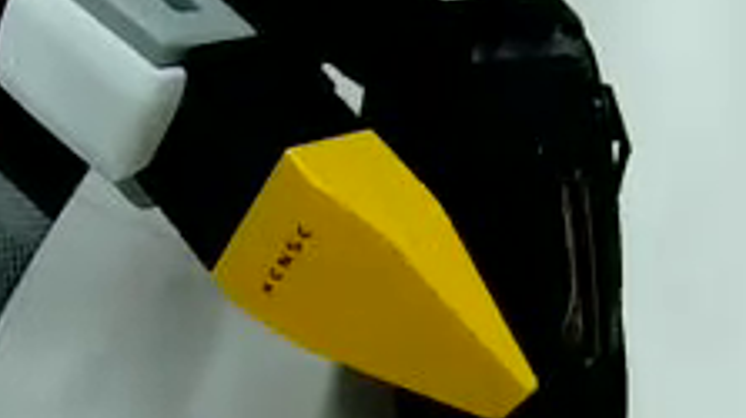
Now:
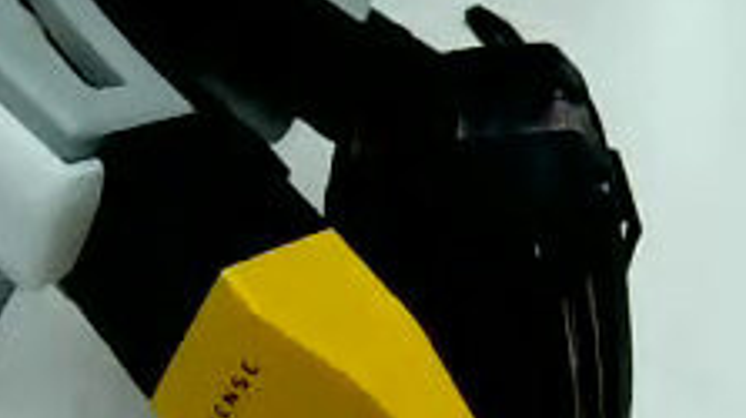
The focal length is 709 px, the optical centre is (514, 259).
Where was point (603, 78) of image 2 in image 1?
[603, 36]
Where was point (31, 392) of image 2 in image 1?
[63, 333]
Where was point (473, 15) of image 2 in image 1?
out of view
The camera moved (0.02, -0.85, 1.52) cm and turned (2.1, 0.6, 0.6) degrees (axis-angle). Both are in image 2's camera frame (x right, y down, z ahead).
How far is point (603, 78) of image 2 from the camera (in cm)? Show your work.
In image 1: (603, 36)
Lens distortion: too large to triangulate
Depth ≈ 27.1 cm
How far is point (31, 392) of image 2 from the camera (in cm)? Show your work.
In image 1: (63, 333)
Lens distortion: too large to triangulate
Depth ≈ 18.3 cm
